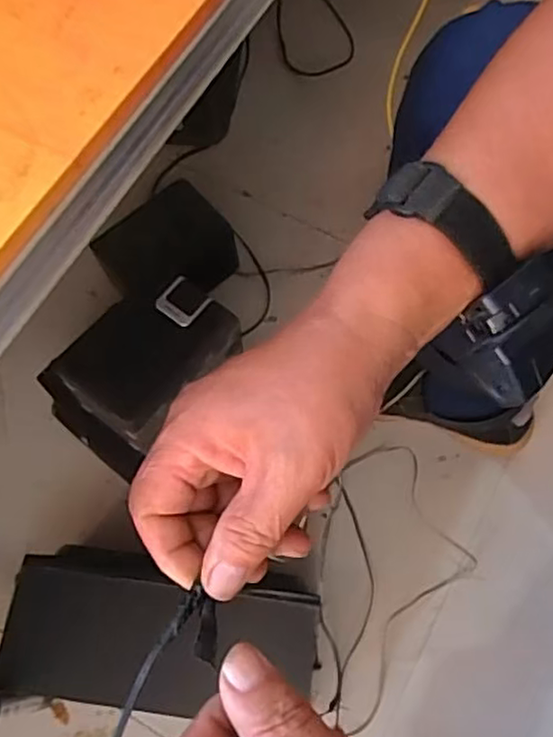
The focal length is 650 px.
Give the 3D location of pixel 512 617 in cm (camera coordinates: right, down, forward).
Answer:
(25.7, 27.1, 69.4)

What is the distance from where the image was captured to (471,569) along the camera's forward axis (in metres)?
0.701

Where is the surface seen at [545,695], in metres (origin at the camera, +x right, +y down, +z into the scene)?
(0.283, 0.343, 0.670)

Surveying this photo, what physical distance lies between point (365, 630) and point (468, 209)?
21.06 inches

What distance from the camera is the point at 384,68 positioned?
875 mm

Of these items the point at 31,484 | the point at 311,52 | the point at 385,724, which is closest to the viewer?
the point at 385,724

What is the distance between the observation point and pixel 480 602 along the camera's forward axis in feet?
2.293

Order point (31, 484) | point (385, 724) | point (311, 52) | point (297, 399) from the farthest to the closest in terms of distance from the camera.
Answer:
point (311, 52)
point (31, 484)
point (385, 724)
point (297, 399)

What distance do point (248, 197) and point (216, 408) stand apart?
69.2cm

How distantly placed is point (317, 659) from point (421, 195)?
1.830 ft

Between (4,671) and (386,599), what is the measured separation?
373mm

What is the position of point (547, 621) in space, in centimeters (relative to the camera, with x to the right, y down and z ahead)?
(29.3, 27.4, 69.1)

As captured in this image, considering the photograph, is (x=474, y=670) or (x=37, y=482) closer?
(x=474, y=670)

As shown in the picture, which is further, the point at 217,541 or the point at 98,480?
the point at 98,480

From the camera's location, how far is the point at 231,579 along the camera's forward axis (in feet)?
0.858

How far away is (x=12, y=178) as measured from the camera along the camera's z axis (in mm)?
260

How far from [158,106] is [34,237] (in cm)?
9.0

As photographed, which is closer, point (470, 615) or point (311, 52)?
point (470, 615)

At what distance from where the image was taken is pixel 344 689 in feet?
2.166

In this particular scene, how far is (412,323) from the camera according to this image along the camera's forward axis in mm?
269

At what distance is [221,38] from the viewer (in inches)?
12.68

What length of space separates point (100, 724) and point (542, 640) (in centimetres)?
46.9

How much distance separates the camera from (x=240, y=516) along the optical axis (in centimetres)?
25.7
